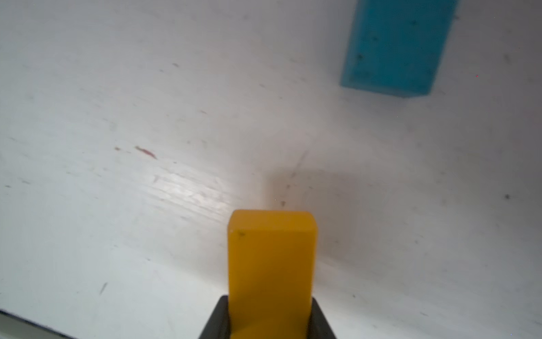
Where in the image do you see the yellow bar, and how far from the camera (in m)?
(271, 258), 0.074 m

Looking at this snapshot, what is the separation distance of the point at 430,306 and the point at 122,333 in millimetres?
167

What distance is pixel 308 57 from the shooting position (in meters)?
0.093

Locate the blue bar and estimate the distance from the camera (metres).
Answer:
[398, 36], 0.081 metres

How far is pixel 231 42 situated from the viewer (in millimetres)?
92

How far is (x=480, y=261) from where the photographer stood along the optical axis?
4.29 inches

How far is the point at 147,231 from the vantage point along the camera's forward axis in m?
0.110

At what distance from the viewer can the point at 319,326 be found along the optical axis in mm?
74

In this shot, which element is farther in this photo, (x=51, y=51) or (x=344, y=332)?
(x=344, y=332)

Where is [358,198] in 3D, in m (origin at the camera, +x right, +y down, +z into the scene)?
(0.039, 0.013, 0.104)

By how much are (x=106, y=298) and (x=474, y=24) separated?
0.206 metres

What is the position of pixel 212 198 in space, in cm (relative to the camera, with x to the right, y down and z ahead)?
(-2.7, 1.3, 10.6)

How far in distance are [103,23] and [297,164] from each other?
95mm

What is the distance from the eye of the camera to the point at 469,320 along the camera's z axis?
11.5cm

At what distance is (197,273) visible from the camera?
0.115m

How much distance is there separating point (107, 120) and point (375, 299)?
149 mm

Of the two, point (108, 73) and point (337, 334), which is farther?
point (337, 334)

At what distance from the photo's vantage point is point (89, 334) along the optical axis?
12.6 centimetres
